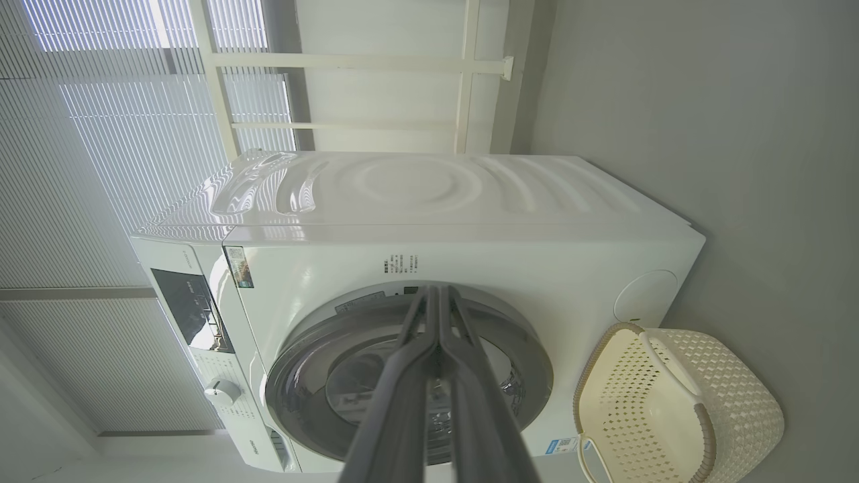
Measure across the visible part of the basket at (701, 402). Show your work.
Physical size ≈ 29.6 cm
Edge pixels: (574, 402), (776, 402)
Size in pixels = 776 − 574 = 202 px
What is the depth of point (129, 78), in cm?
114.5
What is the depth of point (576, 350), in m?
0.558
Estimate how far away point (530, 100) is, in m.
1.105
